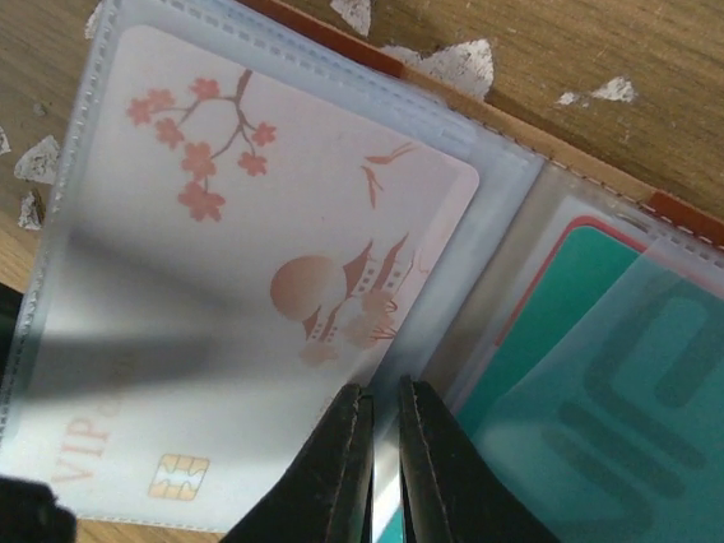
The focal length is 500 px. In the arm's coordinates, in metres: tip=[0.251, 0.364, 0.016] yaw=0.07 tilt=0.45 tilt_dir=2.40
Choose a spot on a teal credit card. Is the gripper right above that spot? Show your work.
Teal credit card: at (627, 408)
Spot straight below the gripper: (386, 410)
Error right in the image ≈ 0.041 m
Error up in the image ≈ 0.010 m
Image right, in the arm's axes = (cos(yaw), sin(yaw)) = (cos(0.07), sin(0.07)) = (0.998, 0.070)
Image up, in the arm's axes = (-sin(yaw), cos(yaw)) = (-0.070, 0.998)
Move = error right × image right + error up × image up = 0.041 × (0.998, 0.070) + 0.010 × (-0.070, 0.998) = (0.040, 0.013) m
Target = tip + move = (0.251, 0.364) + (0.040, 0.013) = (0.291, 0.377) m
Distance to move = √(0.040² + 0.013²) = 0.042 m
Lined up (within 0.02 m)? 0.042 ≥ 0.02, so no
